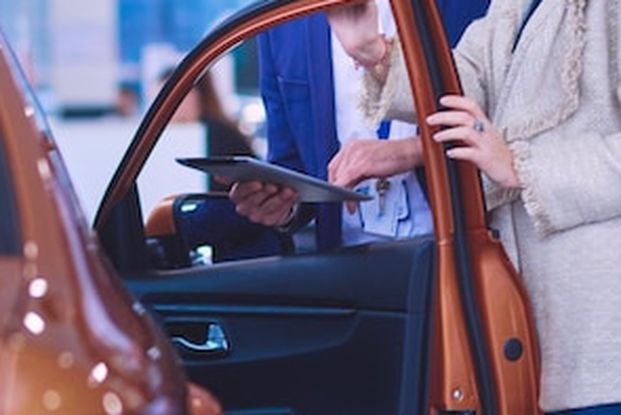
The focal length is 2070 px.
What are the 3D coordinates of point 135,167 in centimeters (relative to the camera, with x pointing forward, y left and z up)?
(327, 28, 6)

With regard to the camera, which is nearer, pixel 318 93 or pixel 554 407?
pixel 554 407

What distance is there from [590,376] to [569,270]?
0.49 ft

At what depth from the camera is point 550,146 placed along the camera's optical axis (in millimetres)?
2853

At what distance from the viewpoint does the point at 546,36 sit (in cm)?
289

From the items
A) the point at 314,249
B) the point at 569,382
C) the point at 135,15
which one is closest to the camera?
the point at 569,382

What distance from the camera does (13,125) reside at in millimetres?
2088

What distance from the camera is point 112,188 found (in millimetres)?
3269

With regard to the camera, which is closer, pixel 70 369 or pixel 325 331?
pixel 70 369

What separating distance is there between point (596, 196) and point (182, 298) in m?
0.85

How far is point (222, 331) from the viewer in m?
3.40

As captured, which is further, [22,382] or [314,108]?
[314,108]

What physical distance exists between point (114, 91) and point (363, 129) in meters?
15.2

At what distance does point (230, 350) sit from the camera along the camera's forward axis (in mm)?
3394

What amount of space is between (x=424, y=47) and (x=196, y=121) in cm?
580

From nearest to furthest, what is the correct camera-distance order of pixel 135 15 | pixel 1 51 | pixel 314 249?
pixel 1 51 < pixel 314 249 < pixel 135 15

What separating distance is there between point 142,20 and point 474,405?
60.2 feet

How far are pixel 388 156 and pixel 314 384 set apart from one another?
422mm

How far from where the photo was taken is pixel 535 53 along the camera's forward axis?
2907 mm

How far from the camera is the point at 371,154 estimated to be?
309 cm

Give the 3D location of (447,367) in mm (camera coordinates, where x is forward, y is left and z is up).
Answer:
(2851, -188, -219)

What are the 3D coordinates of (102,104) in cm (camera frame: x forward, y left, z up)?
(1689, 170, 84)

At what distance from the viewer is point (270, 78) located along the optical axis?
3743 millimetres
